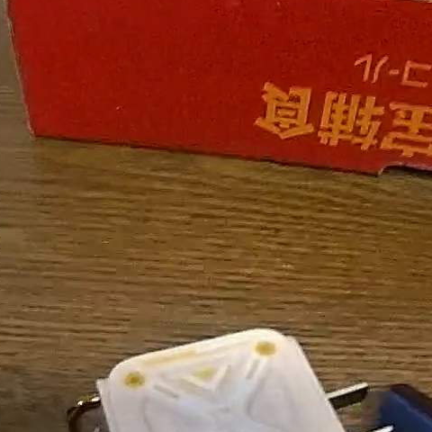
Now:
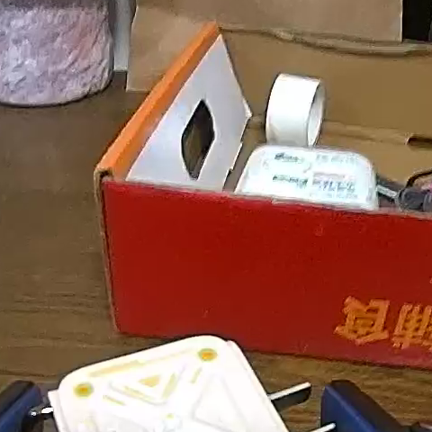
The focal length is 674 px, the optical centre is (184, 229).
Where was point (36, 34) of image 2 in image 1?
out of view
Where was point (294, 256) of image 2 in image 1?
[204, 36]
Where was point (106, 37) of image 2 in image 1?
out of view
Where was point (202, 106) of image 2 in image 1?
out of view
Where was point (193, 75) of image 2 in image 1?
out of view
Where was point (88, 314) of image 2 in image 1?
[6, 121]
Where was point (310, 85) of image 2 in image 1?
out of view
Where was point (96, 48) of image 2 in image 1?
out of view
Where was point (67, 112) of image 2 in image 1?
out of view
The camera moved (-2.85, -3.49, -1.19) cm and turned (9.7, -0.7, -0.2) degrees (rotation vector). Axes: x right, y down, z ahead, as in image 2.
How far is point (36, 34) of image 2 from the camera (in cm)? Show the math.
Match in image 1: out of view, so can't triangulate
Estimated depth ≈ 46.4 cm
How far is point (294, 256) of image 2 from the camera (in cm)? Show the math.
Match in image 1: (204, 36)
Lens distortion: too large to triangulate
Estimated depth ≈ 22.8 cm
